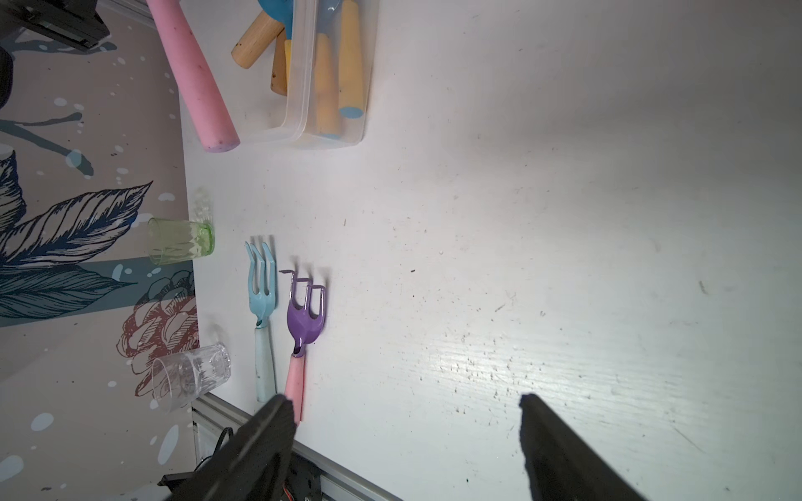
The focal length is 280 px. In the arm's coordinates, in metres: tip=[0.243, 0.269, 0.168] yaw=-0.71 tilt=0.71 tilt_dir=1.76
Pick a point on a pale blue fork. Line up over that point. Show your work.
Pale blue fork: pixel (260, 298)
Where the gripper would land: (512, 308)
Gap right in the picture ≈ -0.352 m
Gap up in the picture ≈ -0.035 m, after correcting for the viewing angle (in raw pixels, the point is above the landing spot)
Picture right, in the arm's axes = (cos(yaw), sin(yaw)) = (cos(-0.71), sin(-0.71)) = (0.758, -0.652)
Picture up, in the arm's axes = (-sin(yaw), cos(yaw)) = (0.652, 0.758)
Move = gap right × picture right + gap up × picture up = -0.352 × (0.758, -0.652) + (-0.035) × (0.652, 0.758) = (-0.290, 0.203) m
New position = tip + move = (0.243, 0.269) + (-0.290, 0.203) = (-0.047, 0.472) m
Length of the move = √((-0.290)² + 0.203²) = 0.354 m
Already lined up (within 0.02 m)? 0.354 ≥ 0.02, so no
